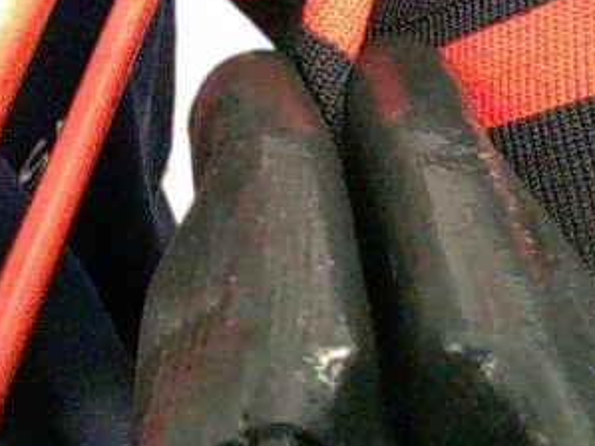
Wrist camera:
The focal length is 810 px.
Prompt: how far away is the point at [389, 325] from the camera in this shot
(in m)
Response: Approximately 0.063 metres.

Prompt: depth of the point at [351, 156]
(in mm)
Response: Roughly 77 millimetres.

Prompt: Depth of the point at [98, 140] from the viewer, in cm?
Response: Estimated at 11.6 centimetres.

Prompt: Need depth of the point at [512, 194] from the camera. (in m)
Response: I'd say 0.067 metres.

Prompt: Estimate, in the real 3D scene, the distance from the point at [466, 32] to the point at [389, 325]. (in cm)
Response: Estimated: 4.6 centimetres.

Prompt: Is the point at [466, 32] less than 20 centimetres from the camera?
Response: Yes.

